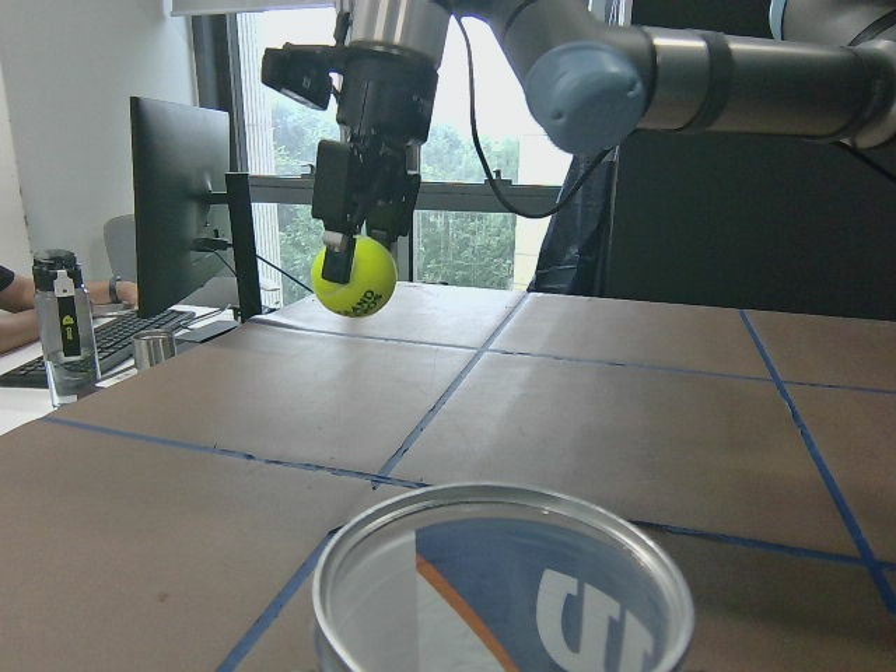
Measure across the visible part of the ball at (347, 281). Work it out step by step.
Real span ≈ 6.6 cm
Opposite edges: (316, 292), (395, 265)
Span in the image = √((395 - 316)² + (292 - 265)²) = 83 px
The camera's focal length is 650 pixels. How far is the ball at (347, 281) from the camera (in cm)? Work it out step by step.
Distance from the camera = focal length · real span / span in the image = 650 · 6.6 / 83 = 51.7 cm
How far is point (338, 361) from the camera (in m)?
0.913
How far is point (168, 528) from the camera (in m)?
0.521
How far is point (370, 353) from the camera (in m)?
0.949
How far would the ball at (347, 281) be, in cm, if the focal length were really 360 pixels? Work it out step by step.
Distance from the camera = focal length · real span / span in the image = 360 · 6.6 / 83 = 28.6 cm
